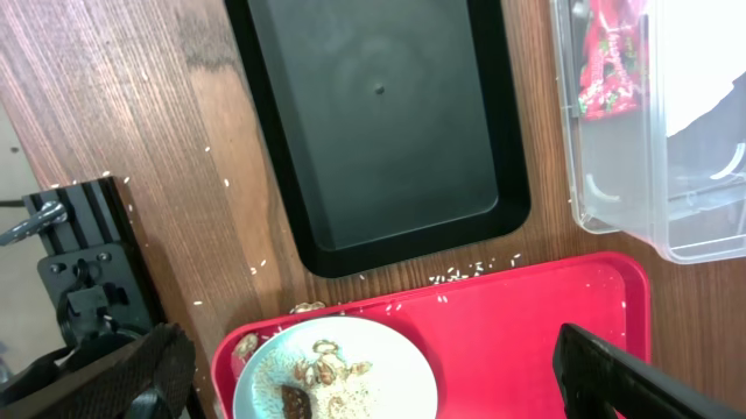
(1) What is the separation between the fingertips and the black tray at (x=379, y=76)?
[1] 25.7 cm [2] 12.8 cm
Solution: 1
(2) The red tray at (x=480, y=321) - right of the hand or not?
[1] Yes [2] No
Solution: 1
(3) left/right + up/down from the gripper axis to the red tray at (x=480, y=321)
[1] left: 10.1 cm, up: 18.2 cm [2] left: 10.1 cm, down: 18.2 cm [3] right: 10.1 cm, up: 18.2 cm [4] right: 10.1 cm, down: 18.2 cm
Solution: 4
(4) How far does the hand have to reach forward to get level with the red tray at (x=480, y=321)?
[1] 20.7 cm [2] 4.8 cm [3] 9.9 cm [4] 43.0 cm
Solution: 1
